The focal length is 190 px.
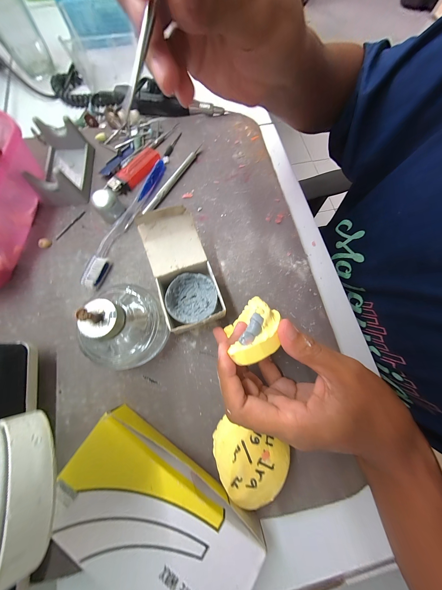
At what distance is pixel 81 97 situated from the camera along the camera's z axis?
11.23 inches

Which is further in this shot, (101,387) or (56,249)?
(56,249)

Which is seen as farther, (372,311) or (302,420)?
(372,311)

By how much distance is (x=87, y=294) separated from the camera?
0.694 feet

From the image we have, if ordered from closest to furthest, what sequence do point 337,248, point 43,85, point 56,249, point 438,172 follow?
point 438,172, point 56,249, point 337,248, point 43,85

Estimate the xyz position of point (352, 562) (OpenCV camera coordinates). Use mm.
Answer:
(109, 220, 157)

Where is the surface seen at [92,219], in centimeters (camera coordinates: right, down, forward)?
(-16.0, -9.3, 23.7)

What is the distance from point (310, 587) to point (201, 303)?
24.5cm

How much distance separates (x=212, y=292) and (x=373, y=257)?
0.175m

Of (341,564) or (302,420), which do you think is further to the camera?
(341,564)

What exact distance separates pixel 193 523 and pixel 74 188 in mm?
340

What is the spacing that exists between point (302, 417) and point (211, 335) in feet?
0.361

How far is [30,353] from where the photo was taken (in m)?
0.171

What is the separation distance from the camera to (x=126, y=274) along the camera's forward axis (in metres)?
0.220

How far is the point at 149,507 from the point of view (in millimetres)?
137

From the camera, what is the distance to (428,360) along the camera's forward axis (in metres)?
0.153

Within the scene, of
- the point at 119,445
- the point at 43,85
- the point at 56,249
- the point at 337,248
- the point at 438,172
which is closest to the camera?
the point at 119,445

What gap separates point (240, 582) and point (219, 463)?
0.062m

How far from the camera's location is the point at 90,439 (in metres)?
0.149

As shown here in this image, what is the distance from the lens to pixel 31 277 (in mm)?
216

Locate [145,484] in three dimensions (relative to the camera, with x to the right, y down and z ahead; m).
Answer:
(-0.055, 0.138, 0.139)

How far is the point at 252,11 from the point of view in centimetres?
9.6

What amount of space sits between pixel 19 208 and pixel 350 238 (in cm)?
41.6
